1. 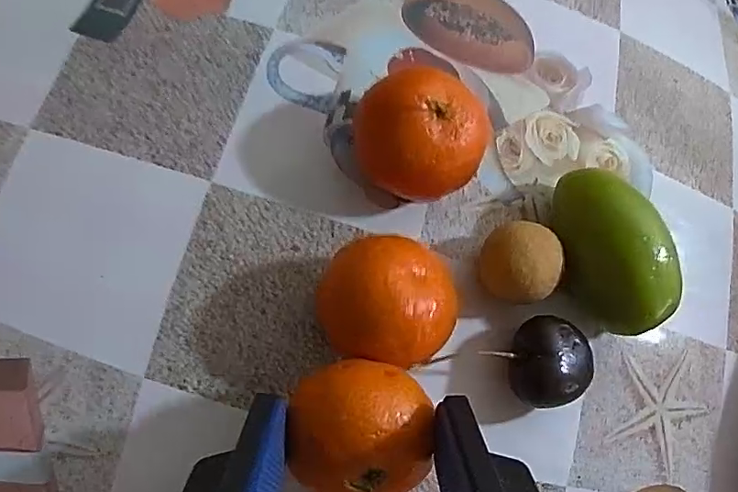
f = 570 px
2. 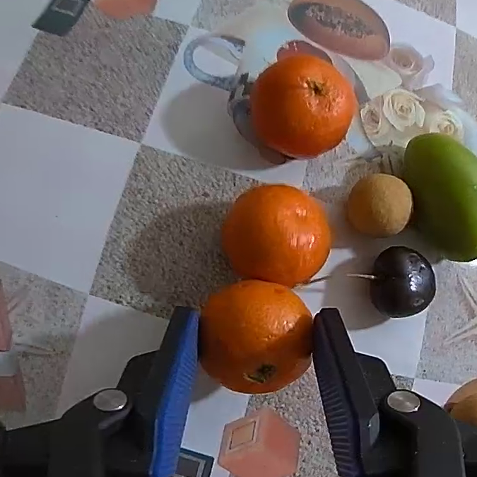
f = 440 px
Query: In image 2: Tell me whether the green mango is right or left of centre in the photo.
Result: right
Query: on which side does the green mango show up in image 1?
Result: right
